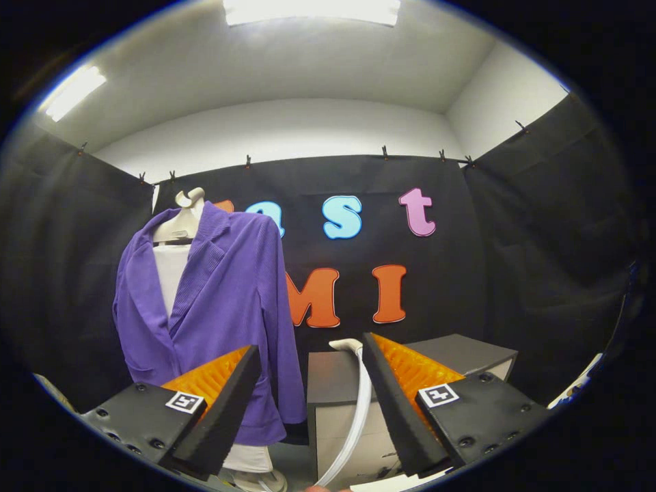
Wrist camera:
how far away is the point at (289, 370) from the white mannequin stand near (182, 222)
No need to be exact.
~45 centimetres
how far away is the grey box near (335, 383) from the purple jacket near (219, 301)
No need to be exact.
~34 centimetres
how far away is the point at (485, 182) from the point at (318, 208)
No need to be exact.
~106 centimetres
